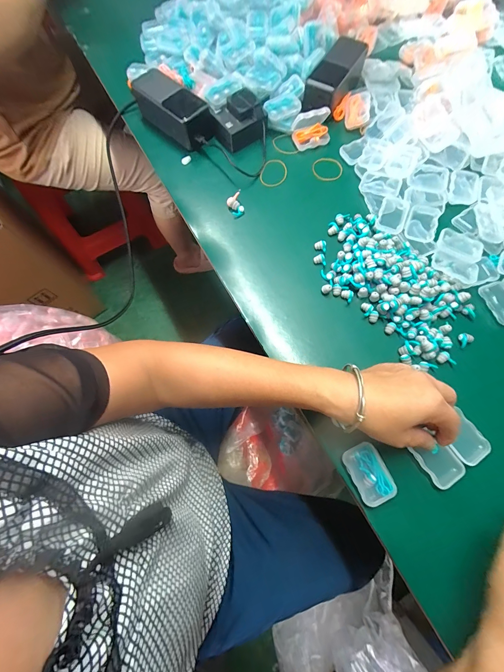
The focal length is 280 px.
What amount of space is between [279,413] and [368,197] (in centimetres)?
74.6

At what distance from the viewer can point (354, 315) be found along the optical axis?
1.169ft

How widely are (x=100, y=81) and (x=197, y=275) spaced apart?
0.667 metres

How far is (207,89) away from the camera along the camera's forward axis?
0.411 m

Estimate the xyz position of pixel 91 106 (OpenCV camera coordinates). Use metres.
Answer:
(-0.431, -0.615, 0.732)

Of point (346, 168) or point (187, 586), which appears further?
point (346, 168)

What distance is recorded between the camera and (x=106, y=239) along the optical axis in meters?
1.058

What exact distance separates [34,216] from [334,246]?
4.331 ft

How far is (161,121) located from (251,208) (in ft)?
0.692

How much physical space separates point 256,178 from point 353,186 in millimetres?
146

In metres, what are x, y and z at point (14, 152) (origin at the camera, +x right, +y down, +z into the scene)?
(-0.569, -0.441, 0.657)

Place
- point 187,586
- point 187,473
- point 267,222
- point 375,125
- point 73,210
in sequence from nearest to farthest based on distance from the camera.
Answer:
point 187,586
point 187,473
point 267,222
point 375,125
point 73,210

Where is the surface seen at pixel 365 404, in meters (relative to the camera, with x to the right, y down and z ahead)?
(0.098, 0.059, 0.242)

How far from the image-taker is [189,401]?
27.8cm

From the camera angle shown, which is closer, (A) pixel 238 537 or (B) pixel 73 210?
(A) pixel 238 537

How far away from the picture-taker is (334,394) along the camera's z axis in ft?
0.813

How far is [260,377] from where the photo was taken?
265 millimetres

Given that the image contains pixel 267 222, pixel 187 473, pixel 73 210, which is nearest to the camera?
pixel 187 473

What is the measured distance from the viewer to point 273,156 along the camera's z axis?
0.431m

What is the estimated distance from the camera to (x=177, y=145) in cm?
44.3

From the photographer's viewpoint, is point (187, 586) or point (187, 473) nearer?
point (187, 586)

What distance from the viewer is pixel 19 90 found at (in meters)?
0.564

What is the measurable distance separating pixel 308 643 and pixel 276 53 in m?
1.353
